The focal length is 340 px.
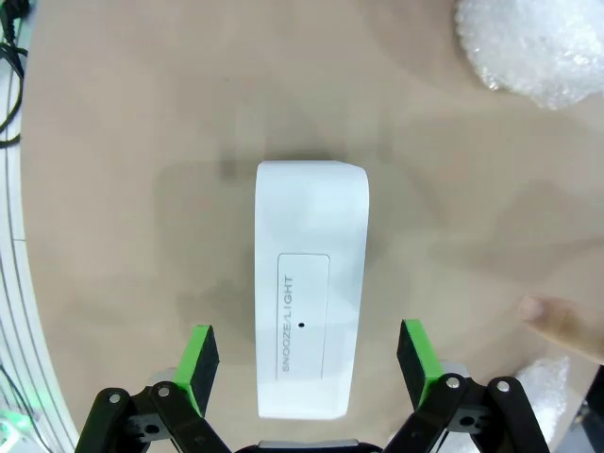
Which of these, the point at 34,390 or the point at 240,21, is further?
the point at 34,390

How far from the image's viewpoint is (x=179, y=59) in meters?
0.179

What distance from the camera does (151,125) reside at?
0.187 m

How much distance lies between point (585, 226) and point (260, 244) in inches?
11.40

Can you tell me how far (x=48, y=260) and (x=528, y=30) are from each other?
1.096 ft

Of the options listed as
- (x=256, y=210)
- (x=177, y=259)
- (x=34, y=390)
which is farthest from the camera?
(x=34, y=390)

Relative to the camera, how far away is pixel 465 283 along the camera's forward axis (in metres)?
0.233

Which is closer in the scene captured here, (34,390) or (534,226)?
(534,226)

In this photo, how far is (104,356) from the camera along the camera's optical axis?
0.220m

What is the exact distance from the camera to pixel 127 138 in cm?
18.7

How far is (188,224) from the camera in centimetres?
20.3

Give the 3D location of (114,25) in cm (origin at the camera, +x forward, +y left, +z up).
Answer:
(16.7, 12.0, 13.2)

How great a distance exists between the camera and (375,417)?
0.255 metres

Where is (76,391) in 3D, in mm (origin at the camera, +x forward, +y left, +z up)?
(226, 192, -134)

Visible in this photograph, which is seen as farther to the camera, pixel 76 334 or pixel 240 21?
pixel 76 334

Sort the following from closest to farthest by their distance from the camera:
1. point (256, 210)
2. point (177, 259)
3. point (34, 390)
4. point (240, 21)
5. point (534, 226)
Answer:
point (256, 210)
point (240, 21)
point (177, 259)
point (534, 226)
point (34, 390)

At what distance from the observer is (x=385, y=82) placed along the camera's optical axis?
0.194 metres

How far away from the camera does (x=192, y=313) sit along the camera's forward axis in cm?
21.8

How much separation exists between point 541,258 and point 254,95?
0.824 feet

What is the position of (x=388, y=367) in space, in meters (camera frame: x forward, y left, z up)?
(0.243, -0.065, -0.102)

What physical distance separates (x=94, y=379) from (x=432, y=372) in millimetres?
254

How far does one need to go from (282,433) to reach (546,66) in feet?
1.038
